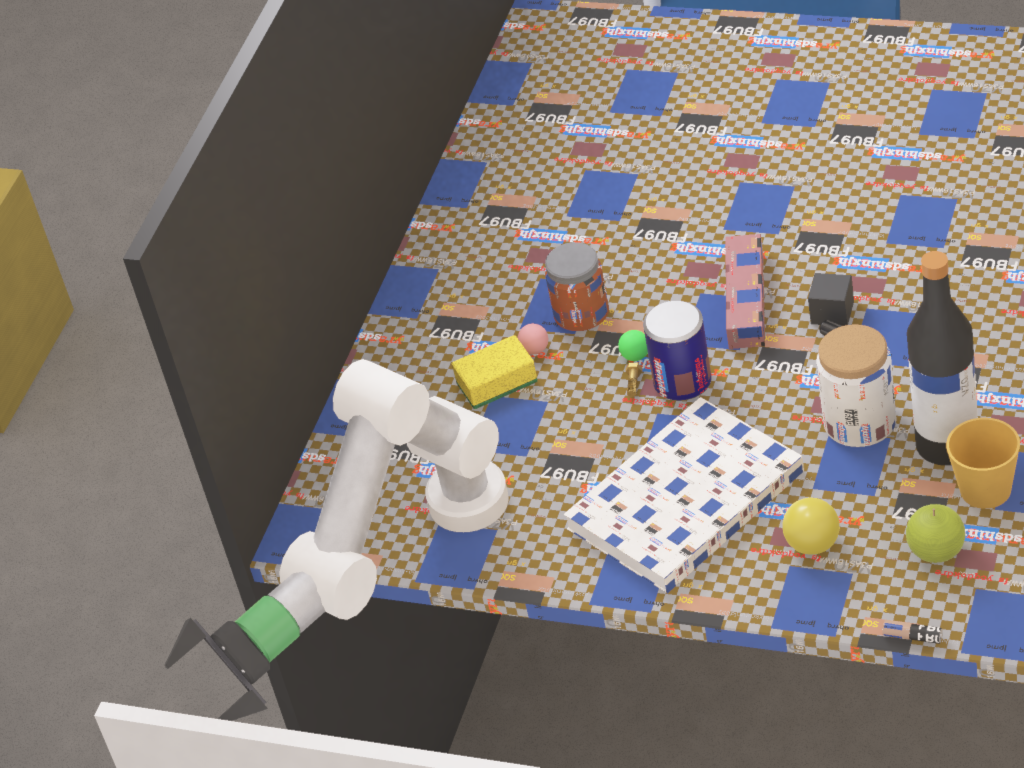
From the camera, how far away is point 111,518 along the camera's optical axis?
461.2 centimetres

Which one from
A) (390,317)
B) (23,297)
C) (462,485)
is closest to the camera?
(462,485)

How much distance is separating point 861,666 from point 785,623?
1003 mm

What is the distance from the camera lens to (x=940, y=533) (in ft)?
10.353

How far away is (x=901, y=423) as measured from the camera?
336.4 centimetres

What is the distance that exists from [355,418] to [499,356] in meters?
0.411

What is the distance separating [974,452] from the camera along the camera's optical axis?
3265 mm

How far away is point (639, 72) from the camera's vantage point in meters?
3.927

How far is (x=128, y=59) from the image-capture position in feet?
18.102

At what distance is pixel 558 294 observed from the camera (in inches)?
138.77

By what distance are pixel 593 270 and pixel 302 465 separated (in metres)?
0.445

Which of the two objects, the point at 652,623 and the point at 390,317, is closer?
the point at 652,623

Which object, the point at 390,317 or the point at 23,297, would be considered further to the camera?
the point at 23,297

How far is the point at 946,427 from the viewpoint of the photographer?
3.257m

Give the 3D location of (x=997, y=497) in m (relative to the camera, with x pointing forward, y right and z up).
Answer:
(3.229, 0.569, -0.133)

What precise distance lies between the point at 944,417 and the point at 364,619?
3.020 ft

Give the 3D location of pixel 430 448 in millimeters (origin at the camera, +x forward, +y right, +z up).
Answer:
(3239, -96, -76)
